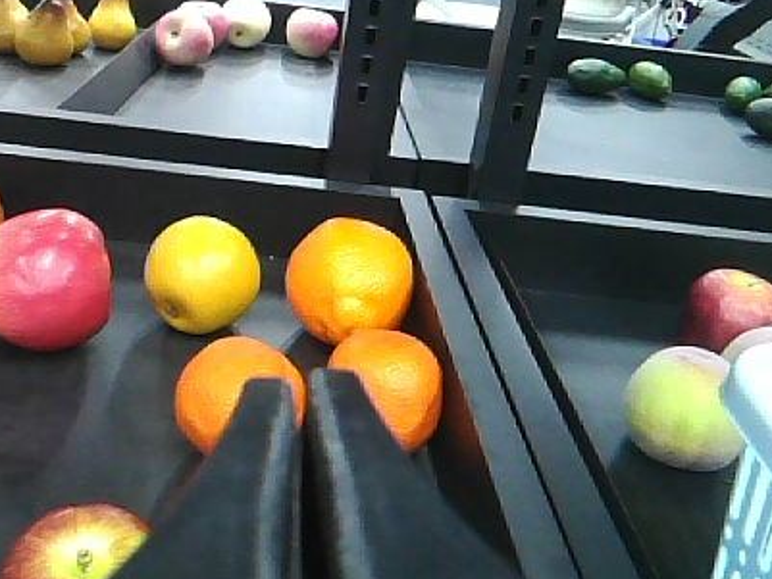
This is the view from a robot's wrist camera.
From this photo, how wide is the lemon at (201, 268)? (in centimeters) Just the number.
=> 8.1
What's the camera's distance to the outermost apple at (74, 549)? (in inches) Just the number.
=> 14.8
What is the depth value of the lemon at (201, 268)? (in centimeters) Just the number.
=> 65.7
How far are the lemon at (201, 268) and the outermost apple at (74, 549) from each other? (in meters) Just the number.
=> 0.296
